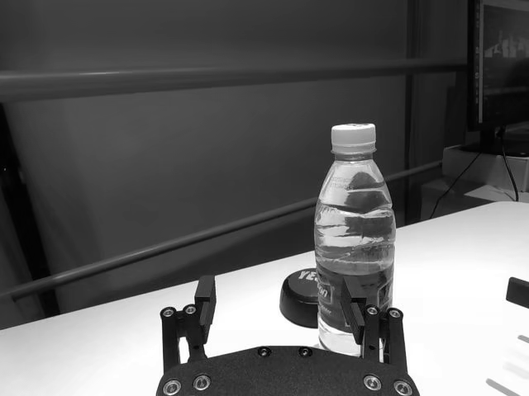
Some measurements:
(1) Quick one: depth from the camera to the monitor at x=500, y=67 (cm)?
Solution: 87.9
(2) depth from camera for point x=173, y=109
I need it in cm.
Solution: 81.0
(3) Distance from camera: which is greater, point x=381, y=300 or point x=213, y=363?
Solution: point x=381, y=300
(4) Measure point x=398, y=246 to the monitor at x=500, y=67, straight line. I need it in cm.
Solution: 71.3
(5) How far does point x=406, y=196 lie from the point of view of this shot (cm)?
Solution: 137.8
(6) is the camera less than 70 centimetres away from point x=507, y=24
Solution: No
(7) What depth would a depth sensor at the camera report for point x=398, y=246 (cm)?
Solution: 51.9
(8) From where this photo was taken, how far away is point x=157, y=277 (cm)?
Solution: 90.0
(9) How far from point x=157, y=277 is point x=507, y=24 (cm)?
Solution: 118.3
